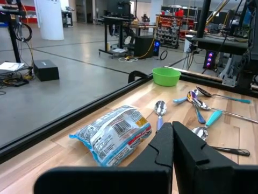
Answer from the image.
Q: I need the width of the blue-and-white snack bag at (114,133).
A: 11.4 centimetres
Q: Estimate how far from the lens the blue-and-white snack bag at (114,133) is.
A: 30.2 centimetres
